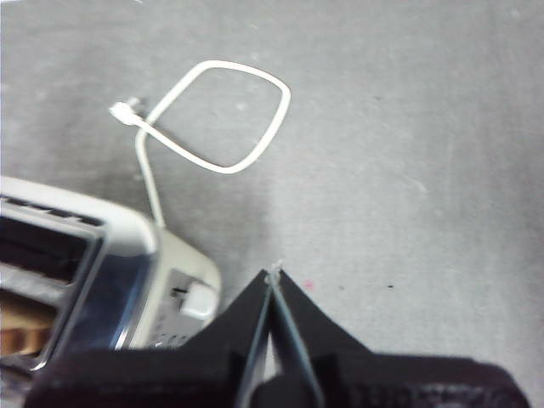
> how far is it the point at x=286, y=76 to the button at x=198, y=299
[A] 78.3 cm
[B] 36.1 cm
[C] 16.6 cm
[B]
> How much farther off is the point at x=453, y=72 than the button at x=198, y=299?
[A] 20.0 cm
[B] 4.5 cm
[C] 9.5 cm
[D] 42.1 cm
[A]
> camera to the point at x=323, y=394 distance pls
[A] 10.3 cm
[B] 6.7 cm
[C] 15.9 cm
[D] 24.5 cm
[B]
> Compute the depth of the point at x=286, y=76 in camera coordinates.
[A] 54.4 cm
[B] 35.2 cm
[A]
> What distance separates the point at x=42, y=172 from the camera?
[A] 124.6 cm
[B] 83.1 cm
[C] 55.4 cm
[C]
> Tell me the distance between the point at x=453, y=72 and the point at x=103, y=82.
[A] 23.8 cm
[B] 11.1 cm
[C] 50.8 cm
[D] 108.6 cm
[C]
